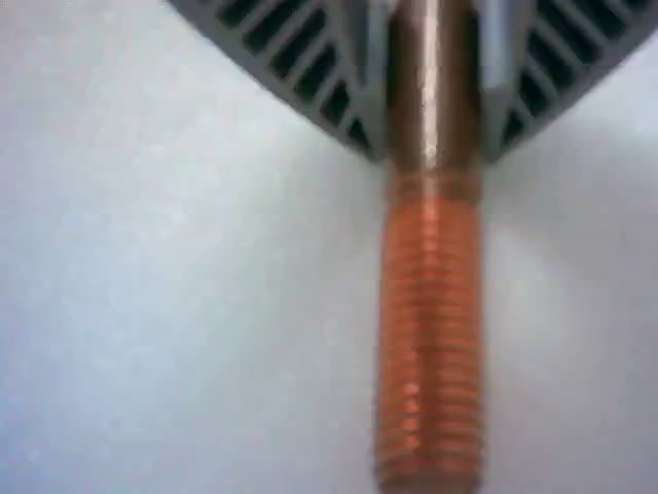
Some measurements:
Work out how far the spot at pixel (505,137) is from the camera's viewpoint.
Answer: Around 0.090 m.
Work out how far the spot at pixel (458,131) is from the camera's viewpoint.
Answer: Around 0.090 m.
Work out how far the spot at pixel (425,178) is from the camera's viewpoint.
Answer: Around 0.090 m.
